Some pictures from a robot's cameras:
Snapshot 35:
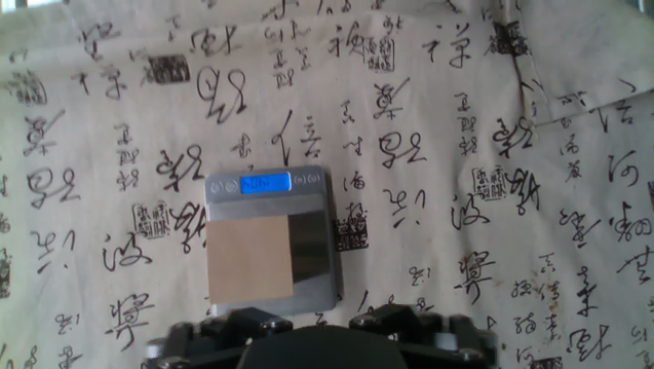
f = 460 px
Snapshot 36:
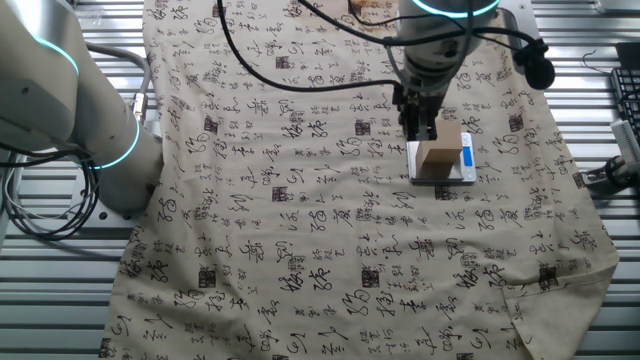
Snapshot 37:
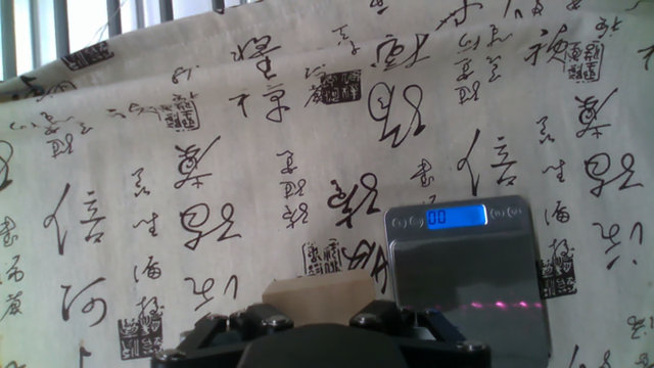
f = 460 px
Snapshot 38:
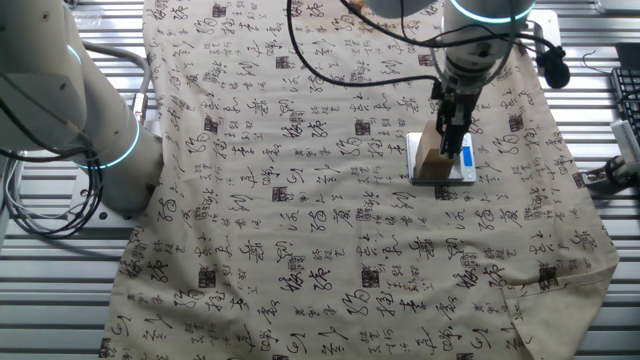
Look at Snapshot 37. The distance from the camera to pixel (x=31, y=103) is 11.6in.
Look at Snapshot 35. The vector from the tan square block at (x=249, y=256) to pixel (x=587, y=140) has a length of 11.8in.
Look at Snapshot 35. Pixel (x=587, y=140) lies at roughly 15.7in from the camera.
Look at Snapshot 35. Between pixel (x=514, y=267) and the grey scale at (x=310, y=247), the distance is 6.7in.
